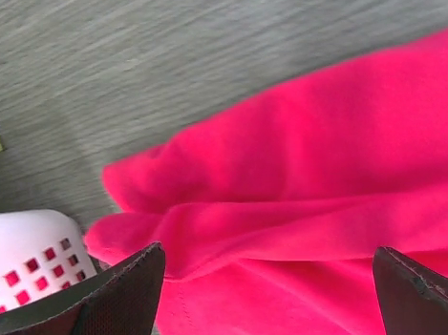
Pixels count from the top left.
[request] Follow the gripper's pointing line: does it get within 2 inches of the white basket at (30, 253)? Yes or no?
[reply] No
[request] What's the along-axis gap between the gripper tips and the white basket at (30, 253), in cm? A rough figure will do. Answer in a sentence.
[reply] For the fingertips to be even with the white basket at (30, 253), the arm must advance 2 centimetres.
